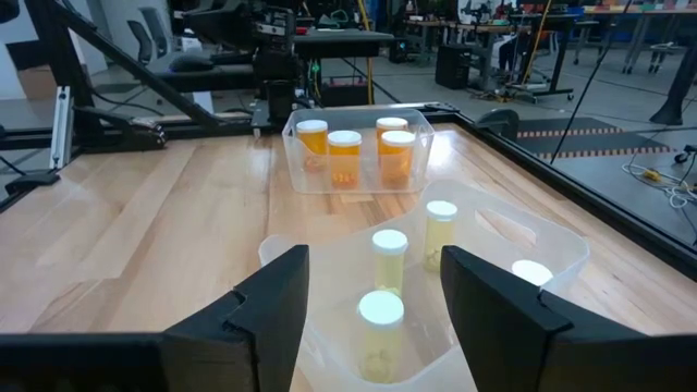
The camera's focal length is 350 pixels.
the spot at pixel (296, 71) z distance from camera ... 67.1 centimetres
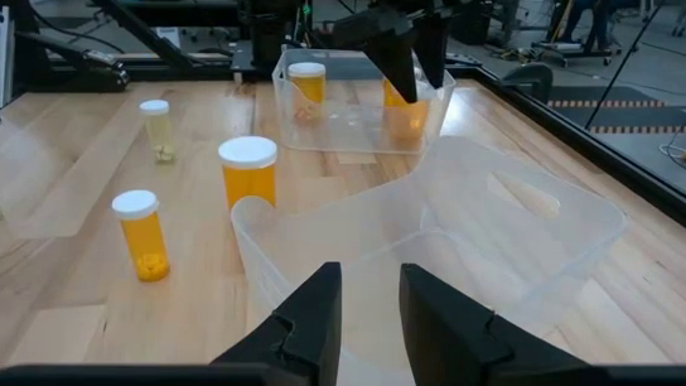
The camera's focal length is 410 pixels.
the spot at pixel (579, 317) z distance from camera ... 28.0 centimetres
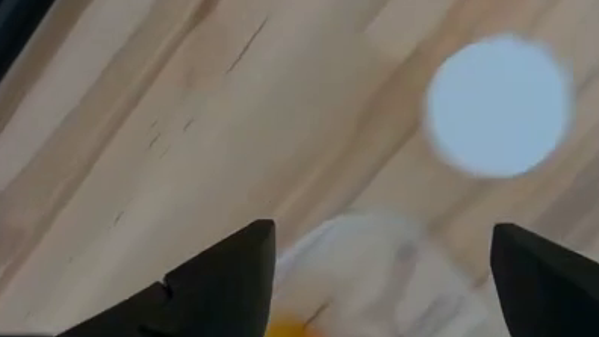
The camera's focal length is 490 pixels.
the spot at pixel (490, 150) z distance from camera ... 15.1 centimetres
